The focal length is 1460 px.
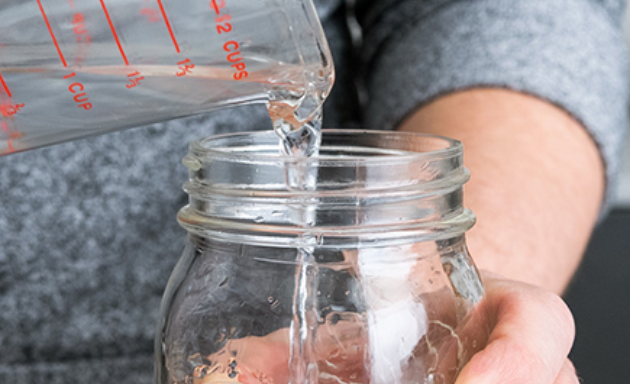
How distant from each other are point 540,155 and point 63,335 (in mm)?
382

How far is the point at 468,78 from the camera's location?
932 mm

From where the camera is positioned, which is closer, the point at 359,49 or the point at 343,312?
the point at 343,312

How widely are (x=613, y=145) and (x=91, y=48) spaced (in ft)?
1.66

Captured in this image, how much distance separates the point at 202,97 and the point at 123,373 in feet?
1.81

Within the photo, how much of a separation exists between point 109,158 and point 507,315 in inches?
19.7

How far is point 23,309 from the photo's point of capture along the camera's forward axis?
104 cm

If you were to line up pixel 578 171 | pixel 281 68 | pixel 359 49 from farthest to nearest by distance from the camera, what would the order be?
pixel 359 49
pixel 578 171
pixel 281 68

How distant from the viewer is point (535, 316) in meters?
0.57

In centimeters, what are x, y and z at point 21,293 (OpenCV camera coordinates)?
(-21, 7, 104)

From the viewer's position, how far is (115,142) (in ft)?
3.33

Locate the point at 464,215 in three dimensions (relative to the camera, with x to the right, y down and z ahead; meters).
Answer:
(0.06, 0.01, 0.58)

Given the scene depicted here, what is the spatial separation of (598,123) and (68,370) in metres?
0.42

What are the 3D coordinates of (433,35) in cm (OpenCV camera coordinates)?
(8, -11, 99)

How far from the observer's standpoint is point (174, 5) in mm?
525

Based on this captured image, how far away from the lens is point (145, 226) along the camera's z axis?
104 cm

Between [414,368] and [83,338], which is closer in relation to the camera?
[414,368]

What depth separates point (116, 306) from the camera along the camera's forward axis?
106 centimetres

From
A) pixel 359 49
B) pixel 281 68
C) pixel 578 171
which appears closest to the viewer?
pixel 281 68

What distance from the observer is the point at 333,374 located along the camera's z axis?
552 millimetres

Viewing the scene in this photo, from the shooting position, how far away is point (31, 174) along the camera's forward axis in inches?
39.9

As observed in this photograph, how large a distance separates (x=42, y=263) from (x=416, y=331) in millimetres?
539

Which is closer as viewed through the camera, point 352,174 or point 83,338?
point 352,174
